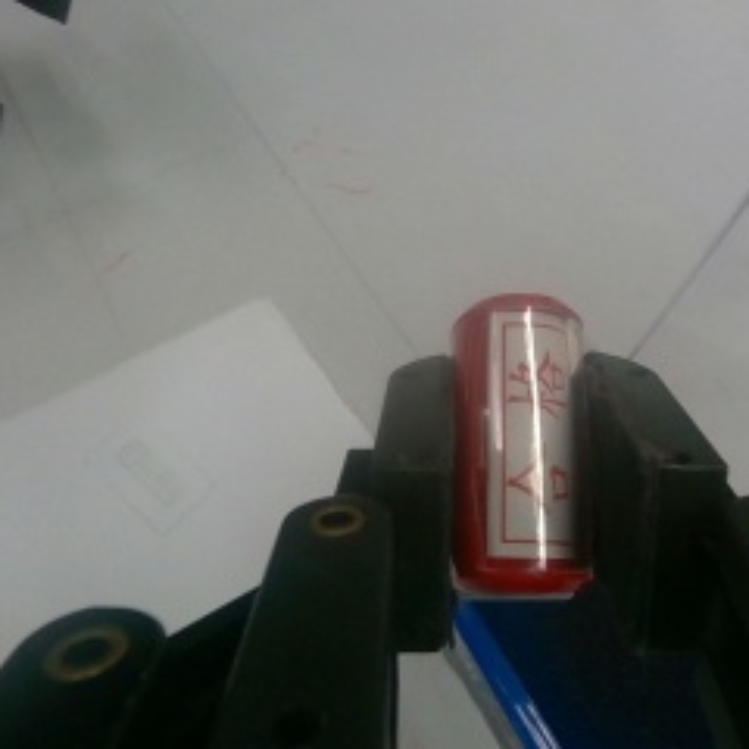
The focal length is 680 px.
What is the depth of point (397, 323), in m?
0.263
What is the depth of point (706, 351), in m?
0.254
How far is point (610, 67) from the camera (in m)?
0.340
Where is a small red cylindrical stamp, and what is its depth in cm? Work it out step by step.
Location: (519, 553)
Opposite edges: (518, 294), (522, 591)
Size in pixels = √((522 - 518)² + (591 - 294)²) = 297 px
Actual size ≈ 4.0 cm
Depth = focal length × actual size / size in pixels = 680 × 4.0 / 297 = 9.2 cm
